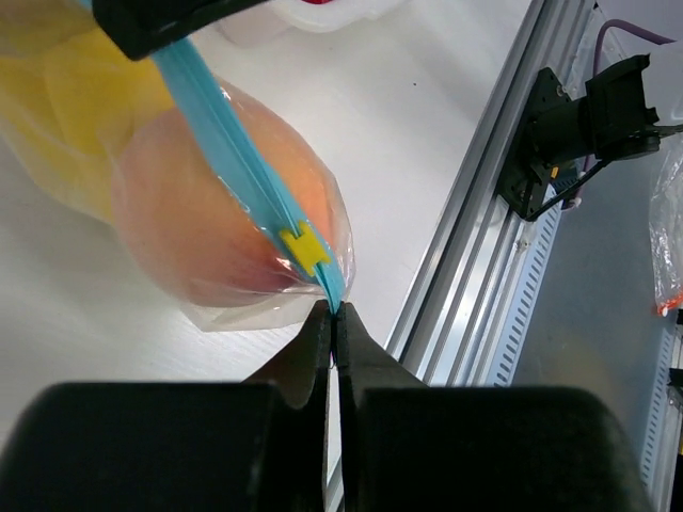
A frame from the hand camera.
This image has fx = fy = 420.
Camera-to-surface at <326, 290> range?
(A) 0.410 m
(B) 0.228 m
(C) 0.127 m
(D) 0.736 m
(C)
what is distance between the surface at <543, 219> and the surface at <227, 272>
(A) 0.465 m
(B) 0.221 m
(A)
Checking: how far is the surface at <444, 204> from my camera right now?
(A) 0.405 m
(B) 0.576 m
(A)
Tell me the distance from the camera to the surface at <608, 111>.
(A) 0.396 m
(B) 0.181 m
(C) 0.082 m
(A)
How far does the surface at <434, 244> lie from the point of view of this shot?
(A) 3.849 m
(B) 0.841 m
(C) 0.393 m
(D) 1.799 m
(C)
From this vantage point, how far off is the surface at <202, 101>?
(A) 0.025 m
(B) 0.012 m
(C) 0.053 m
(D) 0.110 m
(D)
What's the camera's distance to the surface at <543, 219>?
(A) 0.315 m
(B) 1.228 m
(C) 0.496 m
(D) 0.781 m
(C)
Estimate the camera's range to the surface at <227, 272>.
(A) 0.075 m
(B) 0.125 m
(B)
